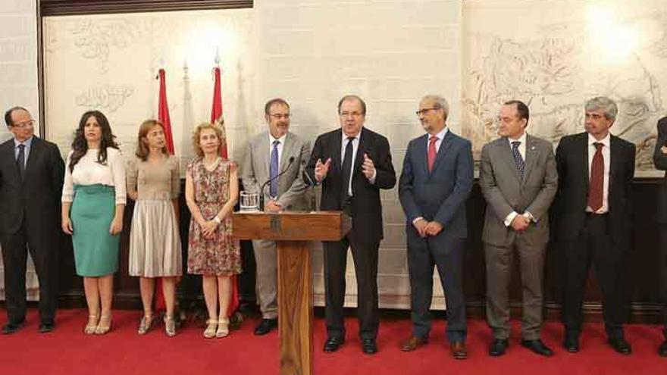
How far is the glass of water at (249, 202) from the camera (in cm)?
280.7
